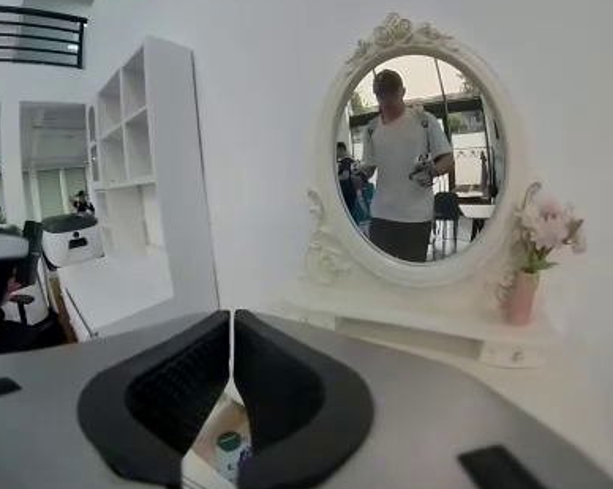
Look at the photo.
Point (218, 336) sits 9.4 cm from the camera.
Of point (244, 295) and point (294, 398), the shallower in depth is point (294, 398).
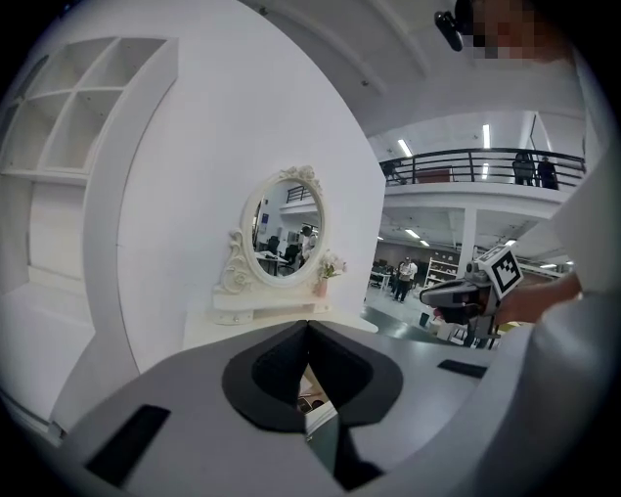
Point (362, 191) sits 121.7 cm from the camera.
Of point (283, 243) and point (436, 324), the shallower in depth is point (283, 243).
